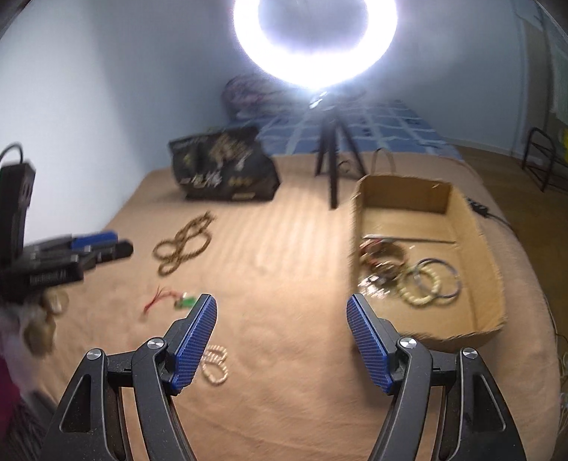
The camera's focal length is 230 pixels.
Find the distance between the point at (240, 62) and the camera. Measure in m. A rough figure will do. 1.13
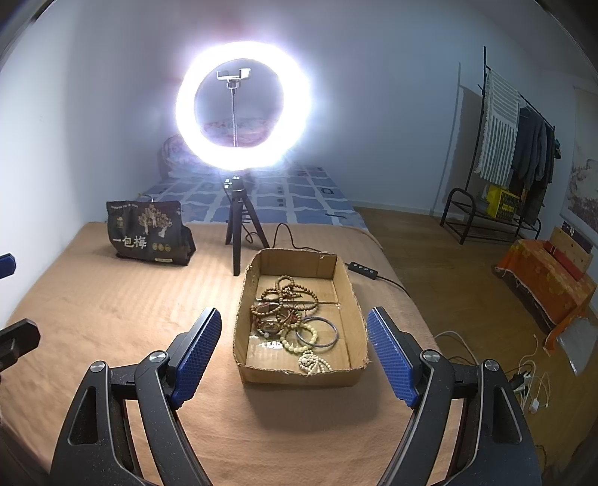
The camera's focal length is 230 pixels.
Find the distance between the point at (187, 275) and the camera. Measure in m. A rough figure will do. 0.46
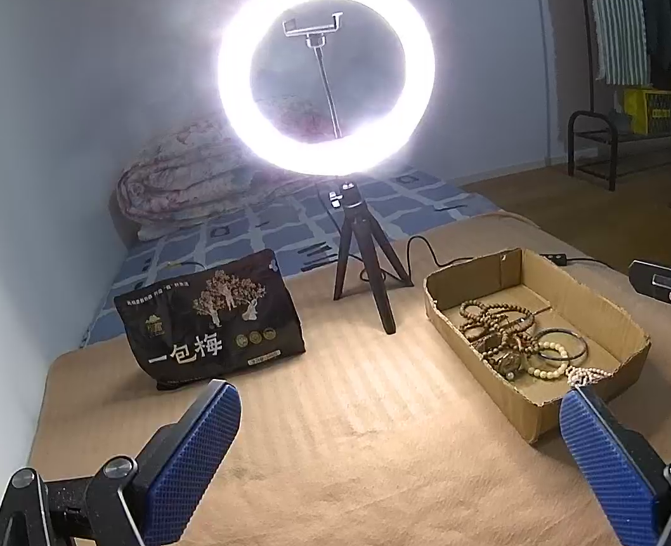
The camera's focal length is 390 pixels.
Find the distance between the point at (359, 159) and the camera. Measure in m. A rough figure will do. 0.48
